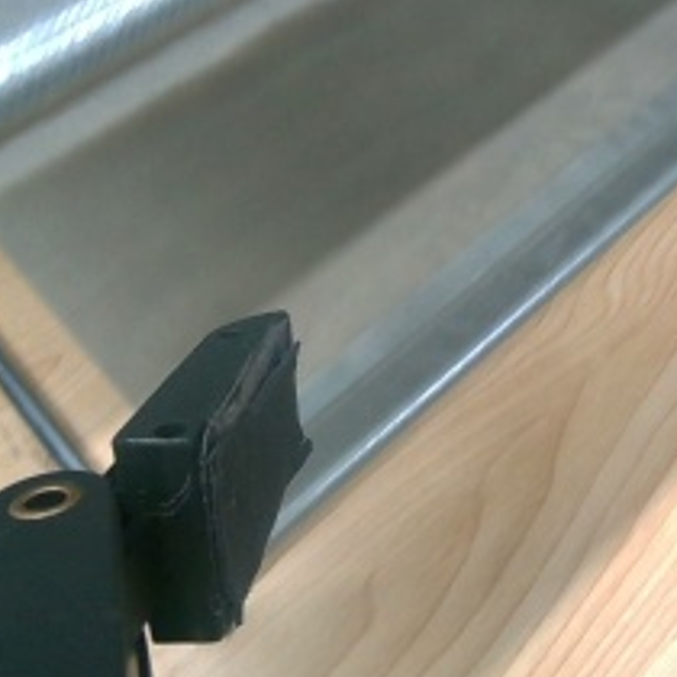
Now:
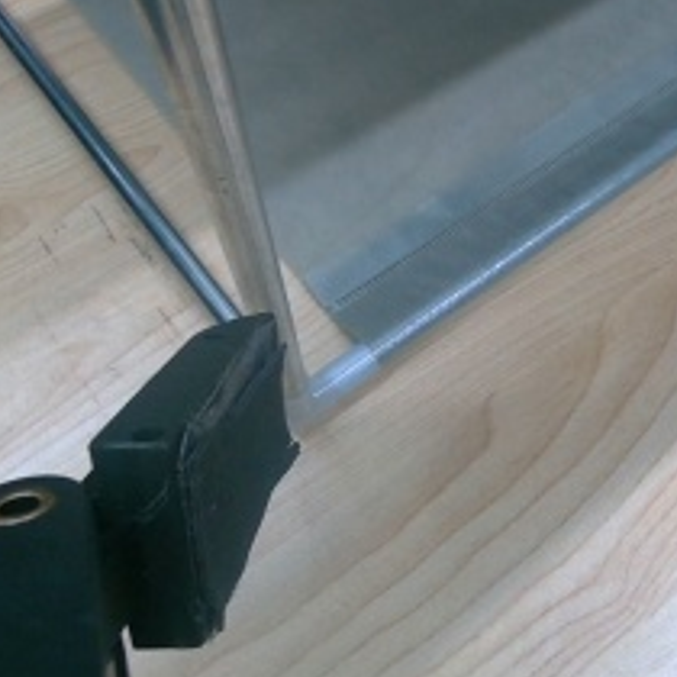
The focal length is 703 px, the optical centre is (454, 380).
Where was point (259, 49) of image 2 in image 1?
[152, 247]
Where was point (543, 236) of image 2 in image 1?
[420, 403]
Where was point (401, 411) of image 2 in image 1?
[285, 599]
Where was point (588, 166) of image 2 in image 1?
[464, 323]
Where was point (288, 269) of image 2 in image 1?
hidden
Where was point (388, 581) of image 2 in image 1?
out of view
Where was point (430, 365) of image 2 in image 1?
[313, 549]
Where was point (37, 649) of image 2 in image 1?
on the gripper
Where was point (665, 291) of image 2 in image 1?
[543, 444]
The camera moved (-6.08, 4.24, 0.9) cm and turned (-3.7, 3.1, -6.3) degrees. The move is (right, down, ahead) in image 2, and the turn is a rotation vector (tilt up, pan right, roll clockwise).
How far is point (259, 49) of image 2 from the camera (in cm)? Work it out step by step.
In image 1: (152, 247)
Lens distortion: small
Without the rotation = (152, 247) rotated by (3.7, -3.1, 6.3) degrees = (120, 159)
Parallax in x = 120 - 259 = -139 px
Pixels from centre = 120 - 454 = -334 px
Depth = (focal length × move right - pixels from centre × move ahead) / parallax = (703 × (-6.08) - (-334) × 0.9) / (-139) = (-4274.24 - (-300.6)) / (-139) = -3973.64 / (-139) = 28.6 cm
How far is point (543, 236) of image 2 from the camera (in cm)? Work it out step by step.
In image 1: (420, 403)
Lens distortion: small
Without the rotation = (420, 403) rotated by (3.7, -3.1, 6.3) degrees = (382, 352)
Parallax in x = 382 - 543 = -161 px
Pixels from centre = 382 - 454 = -72 px
Depth = (focal length × move right - pixels from centre × move ahead) / parallax = (703 × (-6.08) - (-72) × 0.9) / (-161) = (-4274.24 - (-64.8)) / (-161) = -4209.44 / (-161) = 26.1 cm
